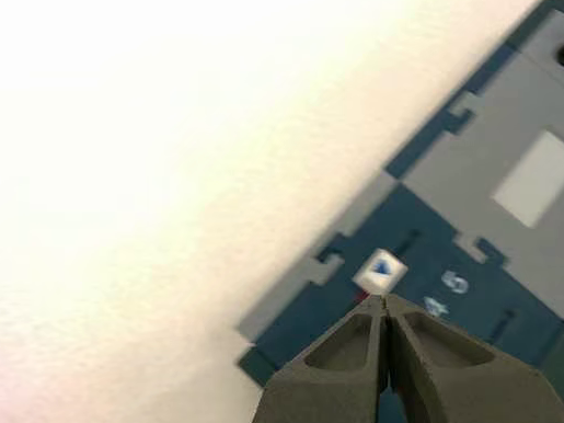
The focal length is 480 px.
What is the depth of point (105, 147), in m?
0.300
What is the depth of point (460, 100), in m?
0.239
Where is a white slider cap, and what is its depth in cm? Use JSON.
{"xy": [380, 270], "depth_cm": 20.2}
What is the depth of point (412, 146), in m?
0.230
